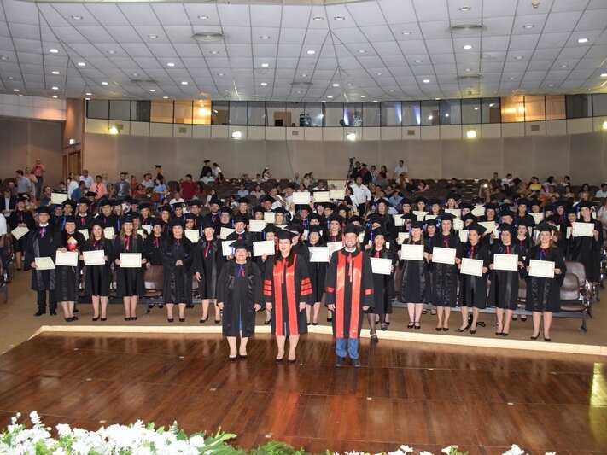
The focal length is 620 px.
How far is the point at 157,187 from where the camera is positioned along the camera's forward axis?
896 inches

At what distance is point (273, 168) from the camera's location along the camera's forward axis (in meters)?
30.7

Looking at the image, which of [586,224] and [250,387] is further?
[586,224]

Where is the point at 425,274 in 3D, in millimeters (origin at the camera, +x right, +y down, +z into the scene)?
(2051, 788, 10404)

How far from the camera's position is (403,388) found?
7.75 meters

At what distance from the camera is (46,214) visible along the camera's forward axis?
1160 cm

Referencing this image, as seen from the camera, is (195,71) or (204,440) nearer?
(204,440)

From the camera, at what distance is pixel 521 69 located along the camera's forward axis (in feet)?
64.7

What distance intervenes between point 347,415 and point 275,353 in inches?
103

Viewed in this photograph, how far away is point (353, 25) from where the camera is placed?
15.2 metres

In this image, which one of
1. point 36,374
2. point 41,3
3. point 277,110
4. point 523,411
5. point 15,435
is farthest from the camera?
point 277,110

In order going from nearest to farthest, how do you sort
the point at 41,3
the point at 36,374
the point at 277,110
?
the point at 36,374, the point at 41,3, the point at 277,110

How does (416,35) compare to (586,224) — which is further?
(416,35)

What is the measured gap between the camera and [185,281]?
1091 cm

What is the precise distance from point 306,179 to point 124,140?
9949 mm

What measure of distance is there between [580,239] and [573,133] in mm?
16342

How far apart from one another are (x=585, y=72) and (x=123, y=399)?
18.2 m

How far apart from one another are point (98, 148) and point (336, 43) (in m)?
15.5

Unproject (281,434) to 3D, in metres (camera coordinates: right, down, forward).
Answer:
(-0.23, 2.13, 6.37)

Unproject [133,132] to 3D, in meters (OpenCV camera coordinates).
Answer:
(-8.00, -4.47, 29.09)

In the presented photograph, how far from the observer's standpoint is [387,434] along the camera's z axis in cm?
633

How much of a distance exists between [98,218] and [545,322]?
26.9ft

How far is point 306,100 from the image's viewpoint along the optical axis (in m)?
27.5
